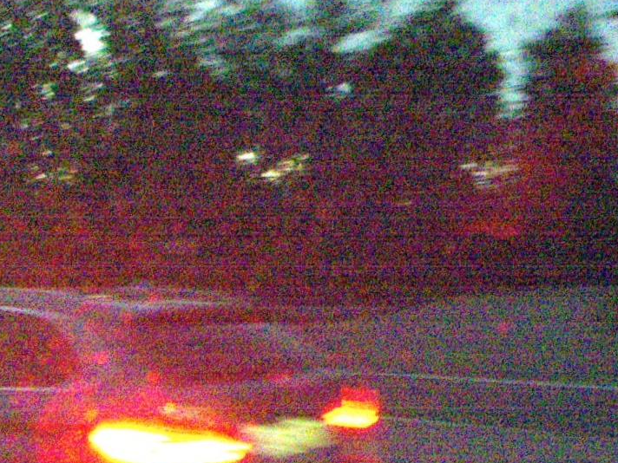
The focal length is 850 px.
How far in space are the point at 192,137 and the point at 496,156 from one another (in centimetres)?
3084

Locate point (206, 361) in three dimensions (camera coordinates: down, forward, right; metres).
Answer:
(0.51, 3.44, -0.41)

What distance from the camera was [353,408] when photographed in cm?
289

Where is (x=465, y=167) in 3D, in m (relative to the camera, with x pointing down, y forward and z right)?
(-4.86, 67.45, 12.54)

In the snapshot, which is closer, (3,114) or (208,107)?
(208,107)

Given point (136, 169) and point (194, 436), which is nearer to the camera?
point (194, 436)

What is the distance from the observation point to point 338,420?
9.36 feet

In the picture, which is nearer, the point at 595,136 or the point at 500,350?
the point at 500,350

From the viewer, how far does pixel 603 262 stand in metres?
48.2

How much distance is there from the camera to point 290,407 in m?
2.93

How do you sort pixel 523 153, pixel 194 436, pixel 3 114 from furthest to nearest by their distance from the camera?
pixel 523 153
pixel 3 114
pixel 194 436

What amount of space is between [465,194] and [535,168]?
530 cm

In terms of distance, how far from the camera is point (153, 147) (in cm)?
4642

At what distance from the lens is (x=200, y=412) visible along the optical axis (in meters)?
3.22

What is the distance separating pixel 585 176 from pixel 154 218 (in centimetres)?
2949

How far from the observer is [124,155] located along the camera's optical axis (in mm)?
44401

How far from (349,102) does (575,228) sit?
16668 mm

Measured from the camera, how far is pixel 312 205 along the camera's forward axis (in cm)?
3977

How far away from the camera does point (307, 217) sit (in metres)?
39.5

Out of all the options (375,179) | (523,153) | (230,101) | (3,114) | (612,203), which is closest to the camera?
(375,179)

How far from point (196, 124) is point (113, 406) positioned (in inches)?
1830

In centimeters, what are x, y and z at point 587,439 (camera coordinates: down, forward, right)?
(205, 845, 286)

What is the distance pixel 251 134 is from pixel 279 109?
5068 millimetres
